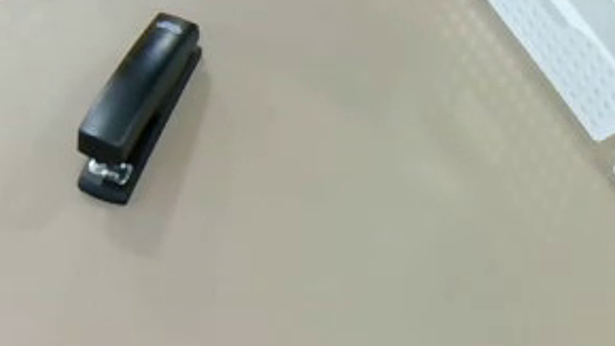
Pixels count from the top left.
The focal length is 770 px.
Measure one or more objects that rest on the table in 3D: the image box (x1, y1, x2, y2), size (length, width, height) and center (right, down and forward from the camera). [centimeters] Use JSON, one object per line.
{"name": "black stapler", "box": [78, 13, 201, 206], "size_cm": [11.1, 4.0, 5.6], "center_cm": [-9.8, -4.1, 45.4]}

